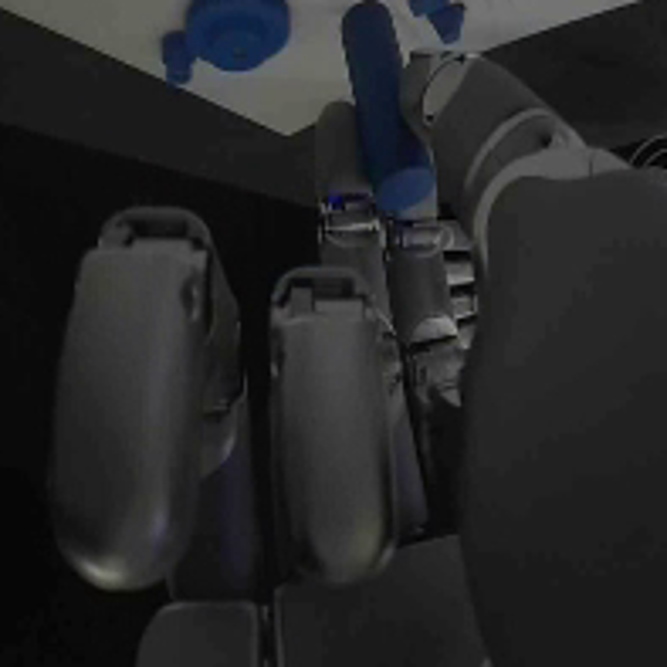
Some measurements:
Find the depth of the point at (177, 143). Round it. Say it as you would aloud.

thirty-nine centimetres

Checking: how far is the point at (177, 154) from my camera right now? Round it. Say it as you would aloud.

forty-one centimetres

Please determine how far apart the point at (177, 143) and the point at (289, 137) are. Round it. Say it as you would aloud.

ten centimetres

Give the depth of the point at (445, 11) relative to the camera. Round it. Say it as you would aloud.

twenty-four centimetres

What's the as-the-crow-flies distance from the point at (665, 35) to the point at (242, 59)? Round it. Say it as you would aloud.

thirty-five centimetres

Camera-to-point at (289, 137) range? Round it. Say it as you would aloud.

forty-two centimetres

